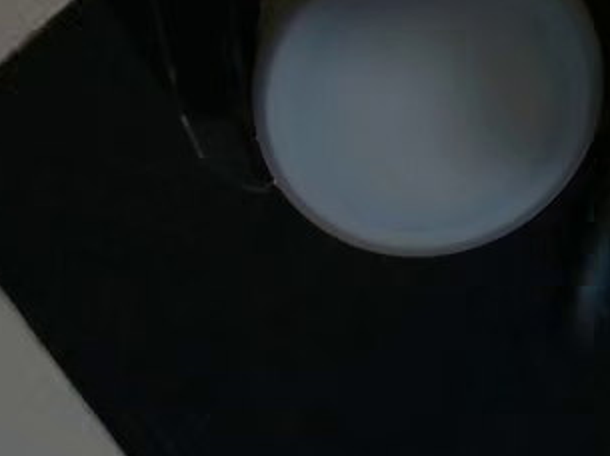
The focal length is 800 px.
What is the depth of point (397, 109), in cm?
7.8
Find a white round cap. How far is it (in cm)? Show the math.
Position in the image: (429, 93)
Edge pixels: (257, 99), (599, 99)
Span in pixels = 599 - 257 = 342 px
True span ≈ 3.3 cm
Distance from the camera = focal length * true span / span in pixels = 800 * 3.3 / 342 = 7.7 cm
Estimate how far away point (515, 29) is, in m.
0.074
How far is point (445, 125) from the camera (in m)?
0.079
